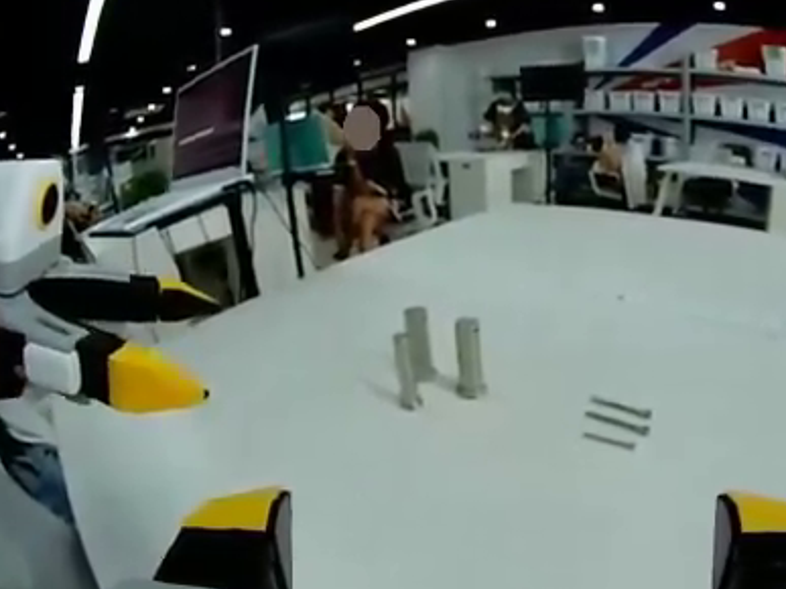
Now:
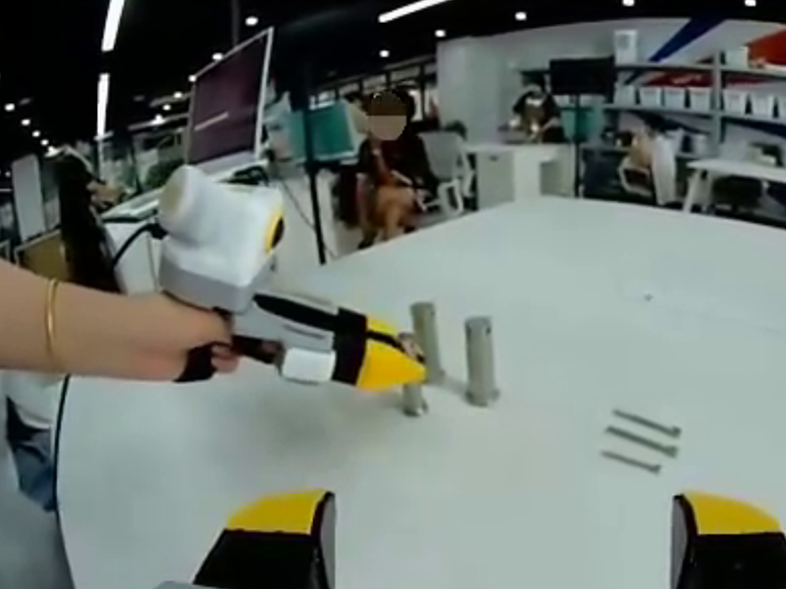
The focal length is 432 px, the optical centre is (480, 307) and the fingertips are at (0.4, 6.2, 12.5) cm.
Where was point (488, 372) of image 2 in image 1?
[477, 368]
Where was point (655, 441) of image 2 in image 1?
[628, 423]
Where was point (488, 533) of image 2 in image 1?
[485, 508]
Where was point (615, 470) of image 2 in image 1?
[595, 452]
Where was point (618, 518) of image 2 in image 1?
[600, 500]
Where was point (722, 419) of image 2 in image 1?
[696, 406]
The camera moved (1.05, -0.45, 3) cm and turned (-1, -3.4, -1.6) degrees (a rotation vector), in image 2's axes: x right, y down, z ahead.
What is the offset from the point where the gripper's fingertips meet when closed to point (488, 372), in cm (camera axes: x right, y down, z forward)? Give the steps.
In image 1: (477, 368)
Lens distortion: small
Without the rotation = (477, 368) rotated by (1, 3.4, 1.6) degrees = (501, 361)
Shift in x = 501 − 488 = 13 px
Pixels from centre = 501 − 480 = 21 px
Depth = (focal length × move right − pixels from centre × move ahead) ÷ shift = (432 × 1.05 − 21 × 3) ÷ 13 = (453.6 − 63) ÷ 13 = 390.6 ÷ 13 = 30.0 cm
Right of the camera = (x − centre x) × depth ÷ focal length = (488 − 480) × 30.0 ÷ 432 = 0.6 cm
Down from the camera = (y − centre y) × depth ÷ focal length = (372 − 307) × 30.0 ÷ 432 = 4.5 cm
Offset = (right, down, depth) − fingertips = (0.6, 4.5, 30.0) − (0.4, 6.2, 12.5) = (0.2, -1.7, 17.5) cm
If I closed now, would that point be between the fingertips? no
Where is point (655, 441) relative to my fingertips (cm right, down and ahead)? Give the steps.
In image 1: (628, 423)
Lens distortion: too large to triangulate
Depth by eye ≈ 26.2 cm
Right of the camera ≈ 11.7 cm
Down from the camera ≈ 9.0 cm
Offset = (right, down, depth) − fingertips = (11.7, 9.0, 26.2) − (0.4, 6.2, 12.5) = (11.3, 2.8, 13.7) cm
If I closed now, would that point be between the fingertips? no
